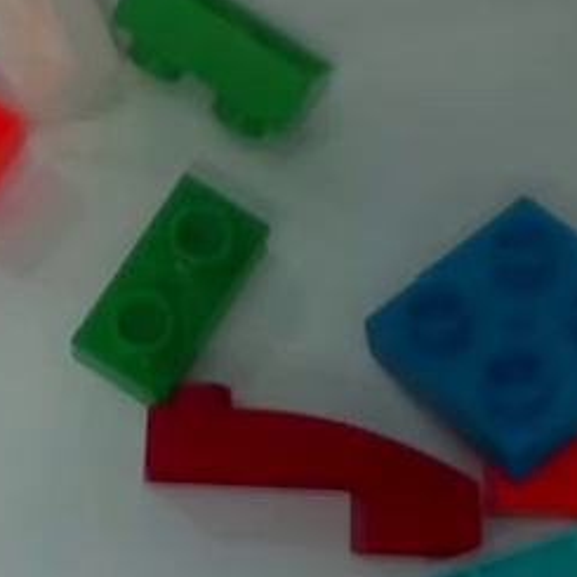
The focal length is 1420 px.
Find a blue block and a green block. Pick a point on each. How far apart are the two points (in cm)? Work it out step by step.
Blue block: pixel (528, 330), depth ≈ 20.3 cm
Green block: pixel (151, 321), depth ≈ 21.1 cm
Gap across the image ≈ 5.3 cm
Depth gap = 21.1 - 20.3 = 0.8 cm
Distance = √(gap across the image² + depth gap²) = √(5.3² + 0.8²) = 5.4 cm
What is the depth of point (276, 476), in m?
0.204
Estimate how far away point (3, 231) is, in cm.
22.2
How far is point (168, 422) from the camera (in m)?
0.205
